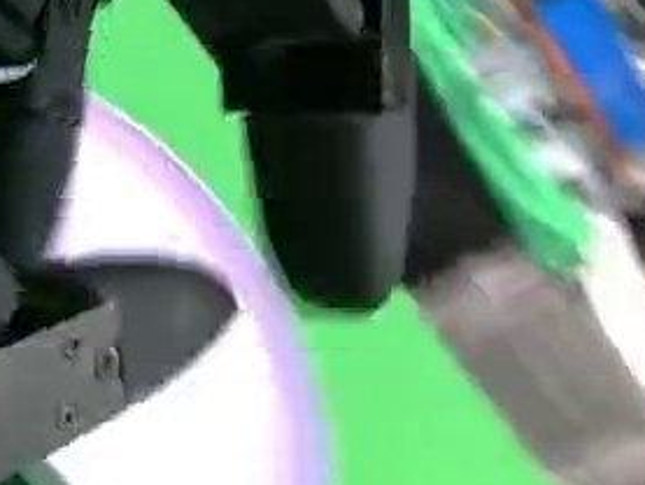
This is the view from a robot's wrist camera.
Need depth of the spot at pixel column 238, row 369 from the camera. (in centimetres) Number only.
38.9

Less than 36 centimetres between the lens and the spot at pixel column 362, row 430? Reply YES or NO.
NO

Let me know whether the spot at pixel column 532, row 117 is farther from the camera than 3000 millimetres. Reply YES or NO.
NO

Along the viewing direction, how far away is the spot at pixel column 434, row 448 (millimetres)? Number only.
567

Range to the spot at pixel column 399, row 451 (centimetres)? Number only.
52.2

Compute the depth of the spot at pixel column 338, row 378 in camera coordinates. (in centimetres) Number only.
50.1

